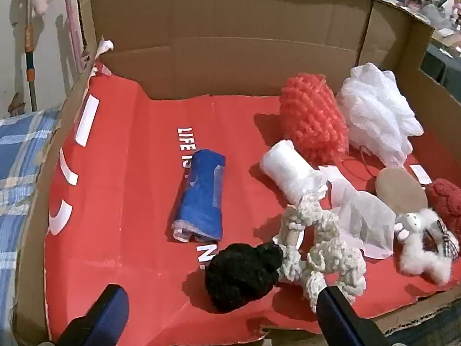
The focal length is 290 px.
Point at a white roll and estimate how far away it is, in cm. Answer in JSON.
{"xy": [287, 169], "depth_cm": 19.7}
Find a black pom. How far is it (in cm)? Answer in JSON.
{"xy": [240, 277], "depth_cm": 13.2}
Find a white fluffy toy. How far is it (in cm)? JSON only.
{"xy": [424, 249], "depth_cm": 17.2}
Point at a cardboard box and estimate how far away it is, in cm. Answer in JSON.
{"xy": [233, 29], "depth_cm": 23.8}
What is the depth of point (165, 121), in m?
0.258
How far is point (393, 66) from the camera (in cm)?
28.2
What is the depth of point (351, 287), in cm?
13.5
